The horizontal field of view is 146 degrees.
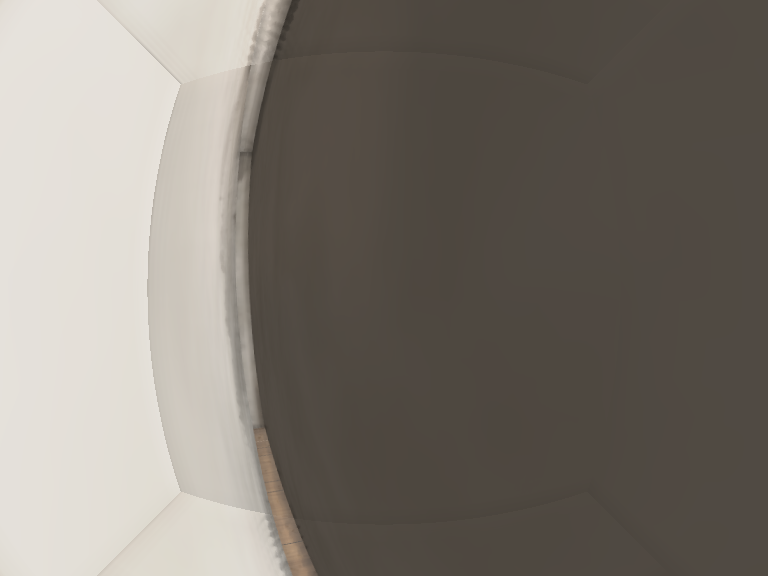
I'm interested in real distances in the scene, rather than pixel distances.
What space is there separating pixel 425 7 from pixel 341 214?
0.632ft

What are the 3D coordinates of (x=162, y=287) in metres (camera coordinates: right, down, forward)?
(-0.067, 0.000, 0.074)

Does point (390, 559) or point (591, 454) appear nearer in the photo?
point (591, 454)

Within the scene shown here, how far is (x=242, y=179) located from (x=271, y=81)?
61.95 inches

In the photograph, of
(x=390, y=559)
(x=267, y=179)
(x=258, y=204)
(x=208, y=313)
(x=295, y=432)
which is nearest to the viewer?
(x=208, y=313)

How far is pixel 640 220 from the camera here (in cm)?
6.3

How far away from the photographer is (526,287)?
0.10 metres

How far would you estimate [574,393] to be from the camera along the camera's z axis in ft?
0.28

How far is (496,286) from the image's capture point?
11.7cm

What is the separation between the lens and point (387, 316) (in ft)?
0.67

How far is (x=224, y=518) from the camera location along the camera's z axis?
0.310 feet

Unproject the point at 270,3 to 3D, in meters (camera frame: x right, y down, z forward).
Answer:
(-0.520, -1.304, 0.868)

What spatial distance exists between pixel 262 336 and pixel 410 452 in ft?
4.15

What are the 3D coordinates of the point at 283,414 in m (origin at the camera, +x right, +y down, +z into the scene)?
(-0.310, 0.390, 0.838)

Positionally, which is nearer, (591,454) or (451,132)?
(591,454)

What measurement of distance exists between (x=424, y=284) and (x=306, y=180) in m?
0.31

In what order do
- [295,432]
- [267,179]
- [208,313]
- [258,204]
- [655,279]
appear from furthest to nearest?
[258,204], [267,179], [295,432], [208,313], [655,279]

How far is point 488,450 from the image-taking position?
120mm

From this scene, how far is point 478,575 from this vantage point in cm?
11.5

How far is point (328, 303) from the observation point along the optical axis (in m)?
0.32

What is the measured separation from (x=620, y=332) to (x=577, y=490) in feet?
0.20

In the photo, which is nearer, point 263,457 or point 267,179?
point 267,179

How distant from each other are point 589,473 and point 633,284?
6.6 centimetres
